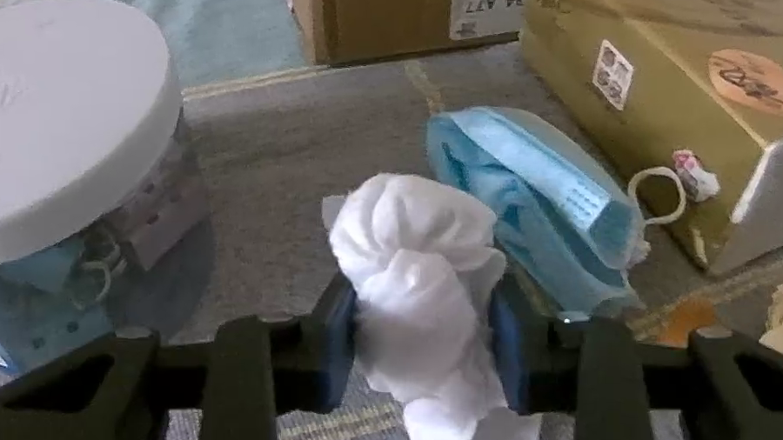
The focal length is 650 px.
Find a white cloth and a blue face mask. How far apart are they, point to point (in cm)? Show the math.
White cloth: at (412, 243), depth ≈ 13.2 cm
Blue face mask: at (572, 227), depth ≈ 17.0 cm
Difference across the image ≈ 4.2 cm
Depth difference = 17.0 - 13.2 = 3.8 cm
Distance = √(difference across the image² + depth difference²) = √(4.2² + 3.8²) = 5.7 cm
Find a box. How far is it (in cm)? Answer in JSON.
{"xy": [668, 43], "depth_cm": 18.9}
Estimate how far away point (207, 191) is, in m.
0.213
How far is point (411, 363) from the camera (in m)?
0.125
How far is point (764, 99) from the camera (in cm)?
16.9
